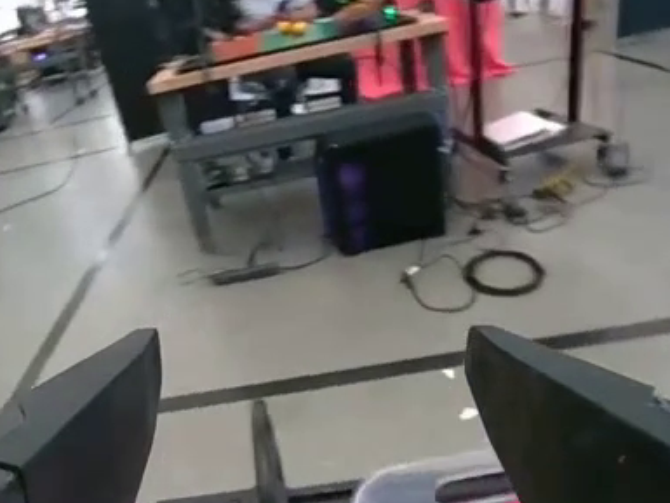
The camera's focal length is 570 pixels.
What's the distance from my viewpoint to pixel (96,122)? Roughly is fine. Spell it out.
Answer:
Four hundred ninety-five centimetres
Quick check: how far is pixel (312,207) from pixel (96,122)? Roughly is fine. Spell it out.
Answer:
Three hundred three centimetres
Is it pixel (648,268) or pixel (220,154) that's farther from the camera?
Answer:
Pixel (220,154)
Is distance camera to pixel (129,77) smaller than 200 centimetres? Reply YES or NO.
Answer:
NO
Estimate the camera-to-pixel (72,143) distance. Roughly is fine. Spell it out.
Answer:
Four hundred sixty-six centimetres
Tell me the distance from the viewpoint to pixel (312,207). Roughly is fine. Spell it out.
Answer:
Two hundred ninety-five centimetres
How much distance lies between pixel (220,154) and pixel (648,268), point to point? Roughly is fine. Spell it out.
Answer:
One hundred seventy-three centimetres
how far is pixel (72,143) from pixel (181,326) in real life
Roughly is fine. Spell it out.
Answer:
Three hundred twenty-nine centimetres
